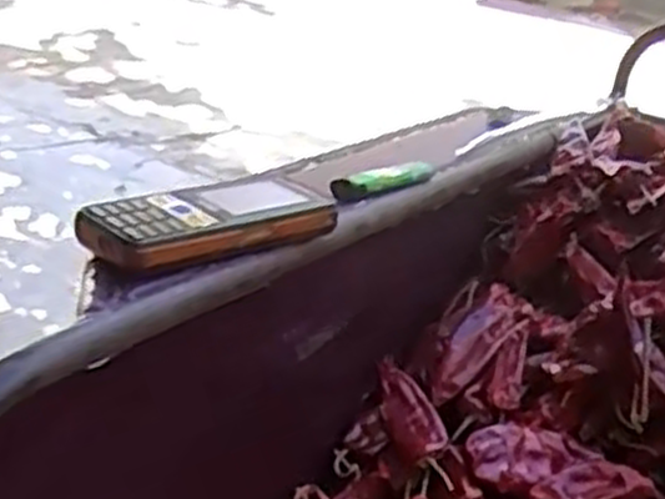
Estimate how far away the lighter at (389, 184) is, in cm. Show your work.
Edges: (331, 194), (433, 167)
Physical span ≈ 6.8 cm
Apparent span = √((433 − 331)² + (194 − 167)²) = 106 px
Focal length ≈ 980 px
Distance = focal length × physical span ÷ apparent span = 980 × 6.8 ÷ 106 = 62.9 cm
